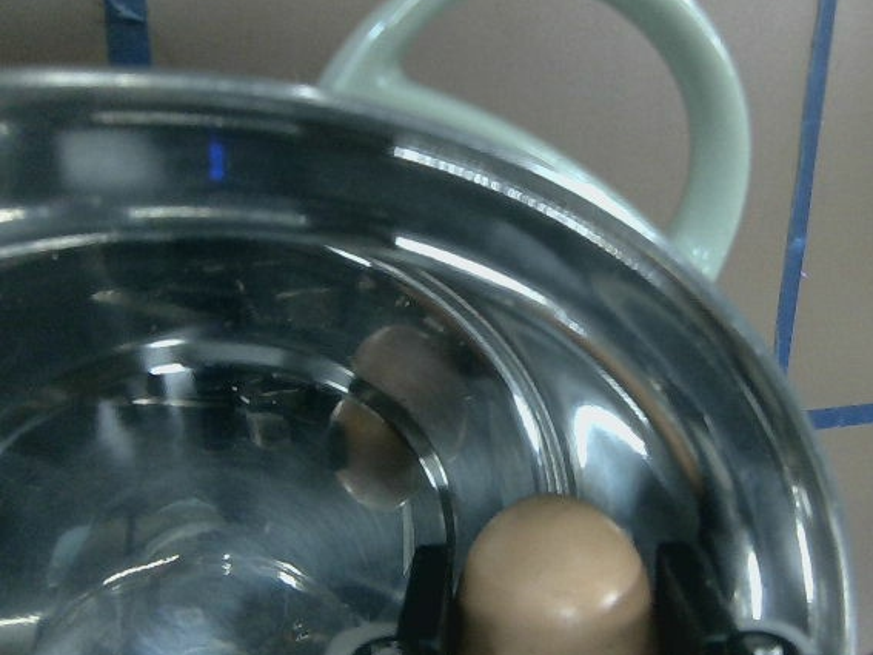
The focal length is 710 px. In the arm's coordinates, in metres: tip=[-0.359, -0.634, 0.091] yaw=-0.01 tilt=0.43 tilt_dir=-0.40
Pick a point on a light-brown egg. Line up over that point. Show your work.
Light-brown egg: at (556, 604)
Going straight down, the gripper lands at: (552, 589)
Error right in the picture ≈ -0.011 m
Error up in the picture ≈ 0.015 m (as if seen from straight overhead; perspective puts the point's pixel below the landing spot)
Picture right, in the arm's axes = (cos(yaw), sin(yaw)) = (cos(-0.01), sin(-0.01)) = (1.000, -0.010)
Picture up, in the arm's axes = (-sin(yaw), cos(yaw)) = (0.010, 1.000)
Move = error right * picture right + error up * picture up = -0.011 * (1.000, -0.010) + 0.015 * (0.010, 1.000) = (-0.011, 0.015) m
New position = tip + move = (-0.359, -0.634) + (-0.011, 0.015) = (-0.370, -0.619) m
Distance to move = sqrt((-0.011)^2 + 0.015^2) = 0.019 m
Already lined up (within 0.02 m)? 0.019 < 0.02, so yes
